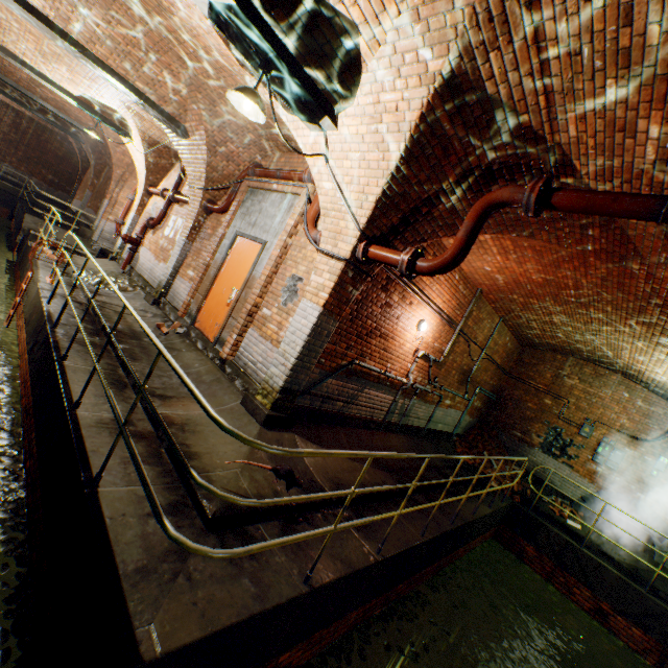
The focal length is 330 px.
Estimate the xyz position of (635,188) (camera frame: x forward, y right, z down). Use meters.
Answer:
(3.35, 3.02, -1.46)

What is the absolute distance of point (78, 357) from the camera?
15.8ft

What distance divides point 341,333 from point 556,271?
4020 millimetres

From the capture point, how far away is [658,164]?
2.96 meters

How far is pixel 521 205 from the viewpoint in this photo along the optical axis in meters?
3.46

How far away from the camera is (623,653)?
7309 mm

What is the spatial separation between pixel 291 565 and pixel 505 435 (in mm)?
10961

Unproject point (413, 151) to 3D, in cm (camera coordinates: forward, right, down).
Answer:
(364, 87, -199)

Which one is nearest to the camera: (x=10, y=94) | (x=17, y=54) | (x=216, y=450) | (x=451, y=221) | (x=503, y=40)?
(x=503, y=40)

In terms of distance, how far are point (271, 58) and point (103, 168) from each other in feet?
64.7

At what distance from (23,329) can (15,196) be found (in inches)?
721

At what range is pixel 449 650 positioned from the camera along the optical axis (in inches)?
356

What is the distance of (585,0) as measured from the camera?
216cm

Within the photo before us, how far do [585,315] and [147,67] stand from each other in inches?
388

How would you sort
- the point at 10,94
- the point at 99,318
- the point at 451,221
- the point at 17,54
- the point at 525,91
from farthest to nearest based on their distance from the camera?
the point at 10,94
the point at 17,54
the point at 99,318
the point at 451,221
the point at 525,91

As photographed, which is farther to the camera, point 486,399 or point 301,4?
point 486,399

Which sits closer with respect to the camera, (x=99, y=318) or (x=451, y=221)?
(x=451, y=221)

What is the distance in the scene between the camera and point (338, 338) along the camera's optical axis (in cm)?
547

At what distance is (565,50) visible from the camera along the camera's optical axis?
98.4 inches

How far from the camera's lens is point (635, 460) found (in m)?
9.66

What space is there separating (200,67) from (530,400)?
12.8 meters

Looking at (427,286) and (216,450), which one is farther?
(427,286)

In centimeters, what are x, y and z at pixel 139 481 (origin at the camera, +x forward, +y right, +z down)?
(313, -183, 139)
